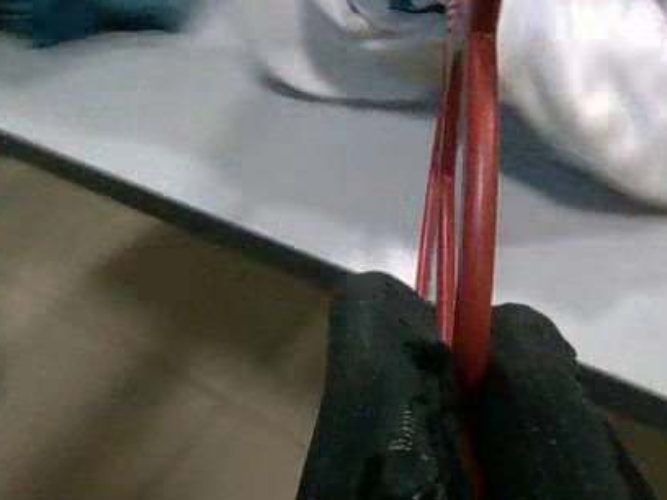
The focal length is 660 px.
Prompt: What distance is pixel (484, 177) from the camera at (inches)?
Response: Around 2.8 inches.

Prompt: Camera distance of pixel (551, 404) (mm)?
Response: Around 64 millimeters.

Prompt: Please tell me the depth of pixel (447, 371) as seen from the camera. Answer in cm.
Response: Around 6.9 centimeters.

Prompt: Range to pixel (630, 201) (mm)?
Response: Around 248 millimeters.

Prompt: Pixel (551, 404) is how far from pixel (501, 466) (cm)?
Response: Around 0.8 centimeters.

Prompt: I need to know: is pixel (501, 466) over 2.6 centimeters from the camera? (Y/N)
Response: Y.

